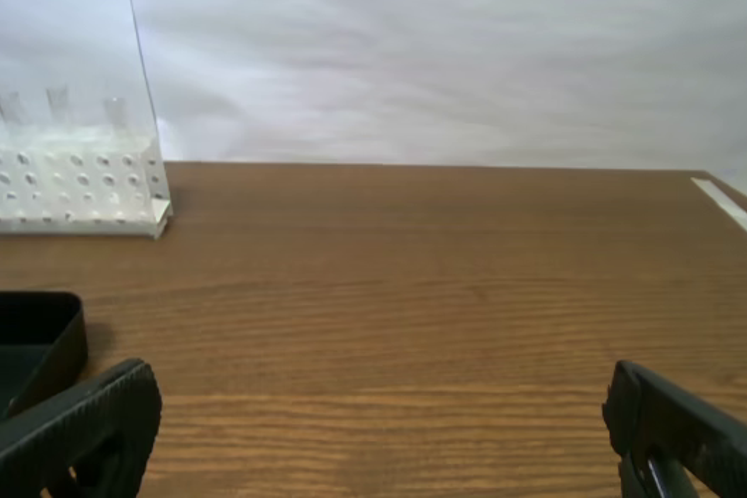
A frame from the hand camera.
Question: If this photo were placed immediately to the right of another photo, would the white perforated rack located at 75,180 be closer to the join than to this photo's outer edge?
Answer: Yes.

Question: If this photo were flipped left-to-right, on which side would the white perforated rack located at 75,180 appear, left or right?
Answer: Right.

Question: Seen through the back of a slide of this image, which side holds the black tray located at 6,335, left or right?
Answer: Right.

